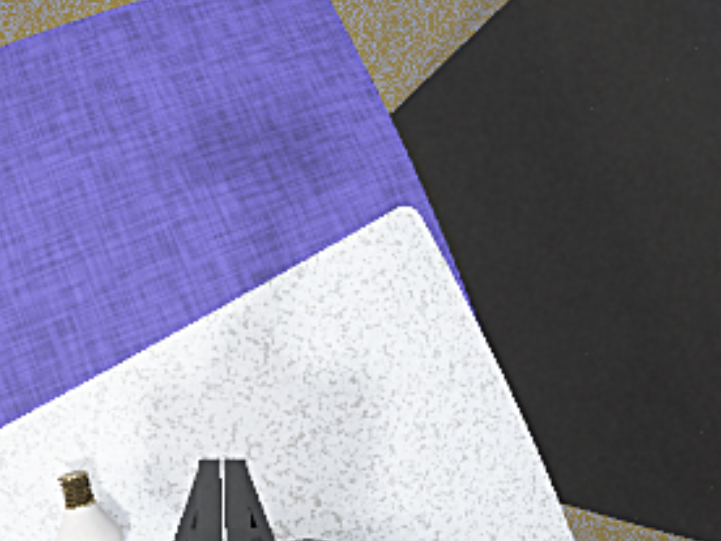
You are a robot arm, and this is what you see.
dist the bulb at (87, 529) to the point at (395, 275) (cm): 22.6
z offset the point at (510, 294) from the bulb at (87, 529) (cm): 66.6
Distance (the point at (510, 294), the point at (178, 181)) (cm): 68.7
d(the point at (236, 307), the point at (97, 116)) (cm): 13.8
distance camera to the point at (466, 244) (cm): 97.6
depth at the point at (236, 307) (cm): 32.5
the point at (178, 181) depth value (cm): 32.3
